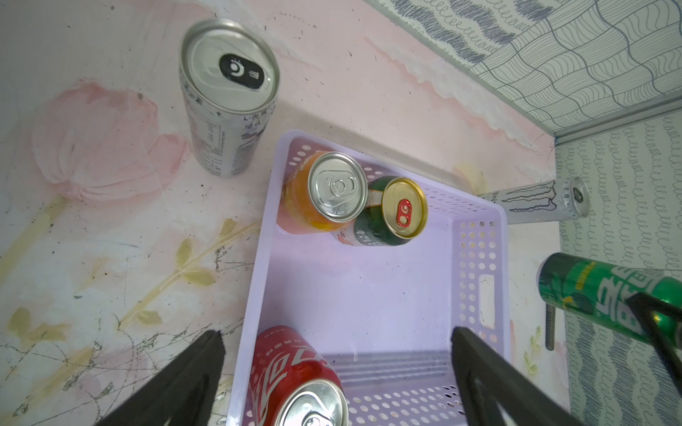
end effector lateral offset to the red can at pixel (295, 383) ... 0.028 metres to the left
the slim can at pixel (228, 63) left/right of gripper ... Left
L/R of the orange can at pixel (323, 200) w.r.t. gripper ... Left
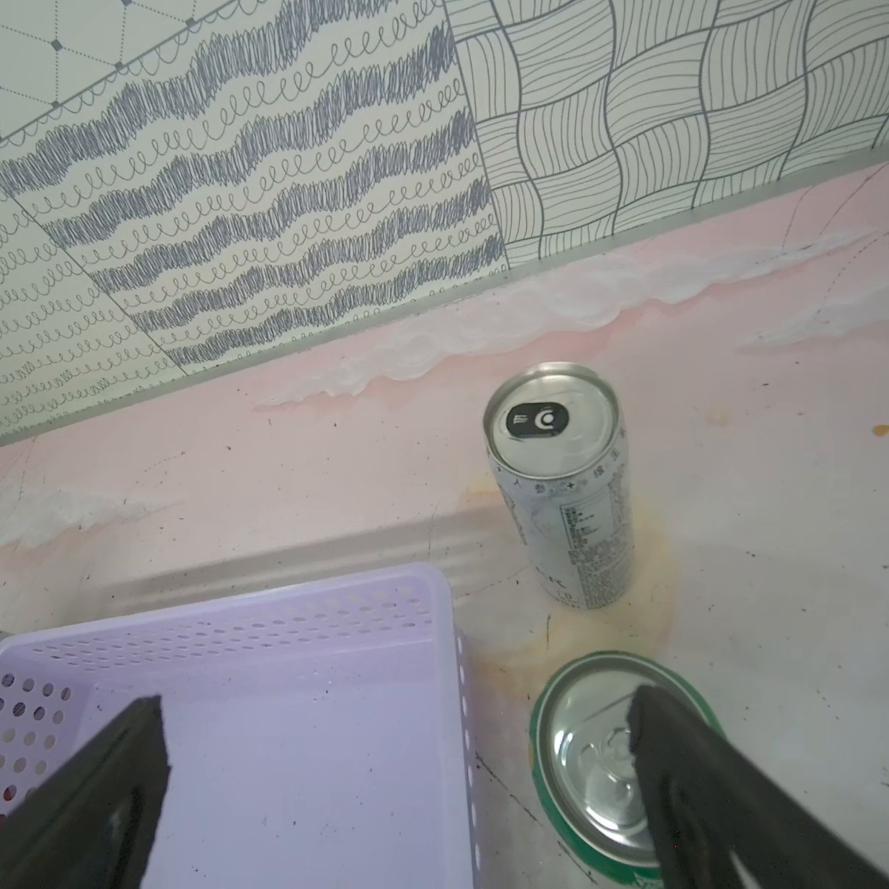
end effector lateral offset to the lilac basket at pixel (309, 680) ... 0.059 metres to the left
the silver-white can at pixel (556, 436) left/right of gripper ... Right
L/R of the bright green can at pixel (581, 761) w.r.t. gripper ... Right
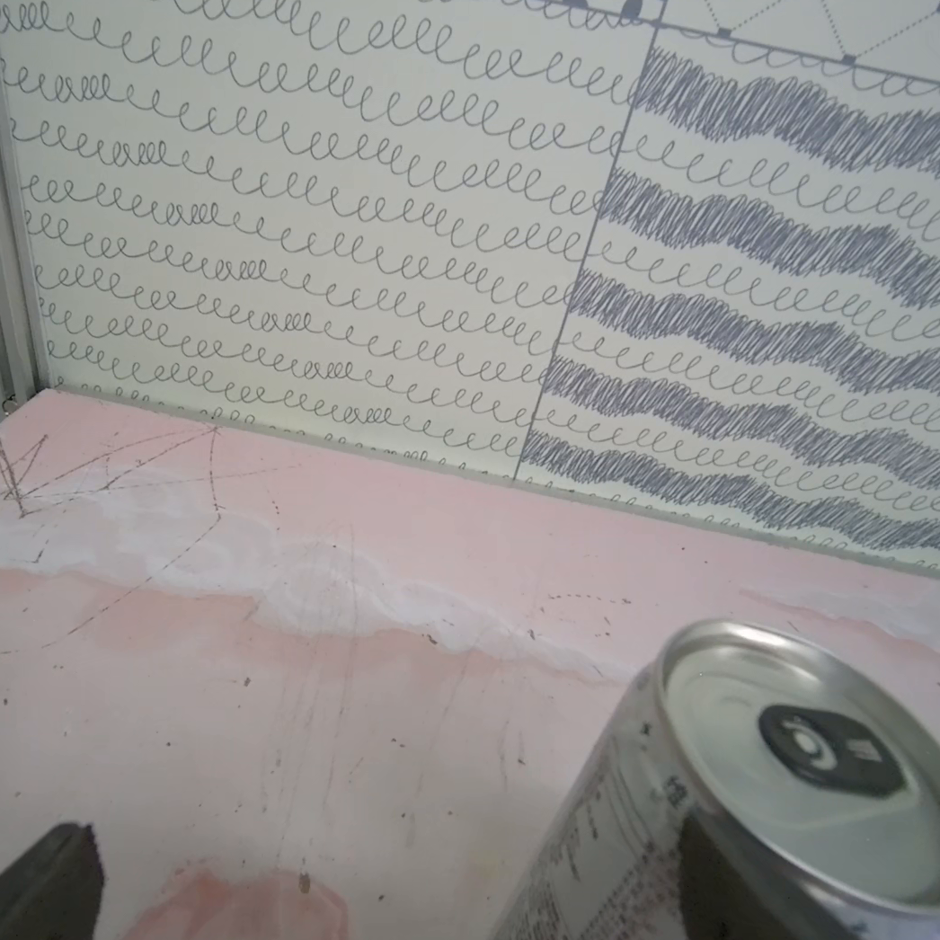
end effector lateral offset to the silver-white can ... 0.066 metres to the right
